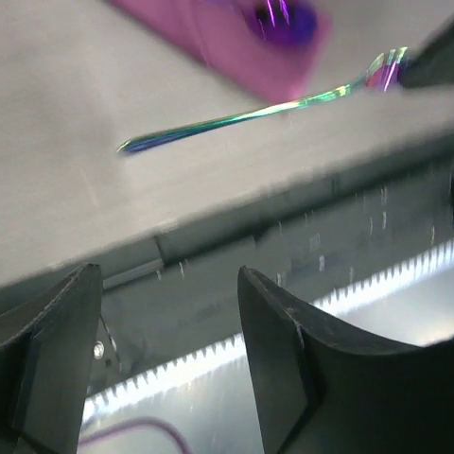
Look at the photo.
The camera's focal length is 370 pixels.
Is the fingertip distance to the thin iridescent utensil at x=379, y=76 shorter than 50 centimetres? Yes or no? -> yes
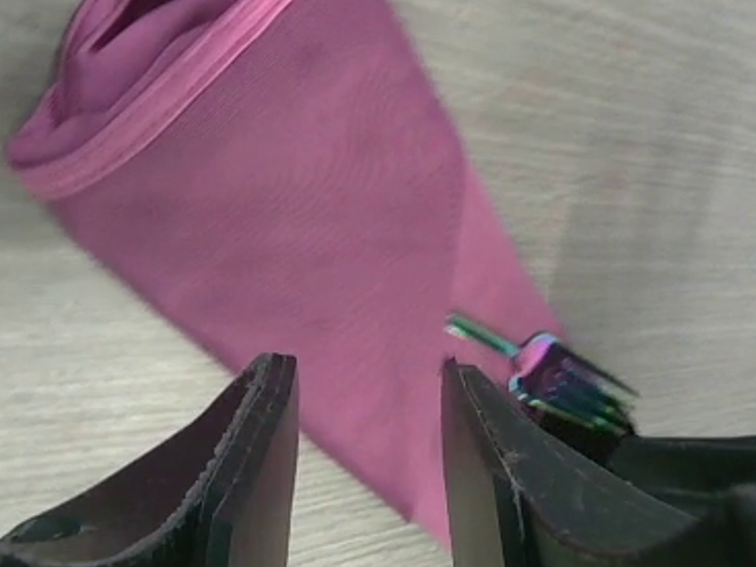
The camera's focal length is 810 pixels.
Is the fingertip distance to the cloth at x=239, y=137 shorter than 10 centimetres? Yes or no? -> yes
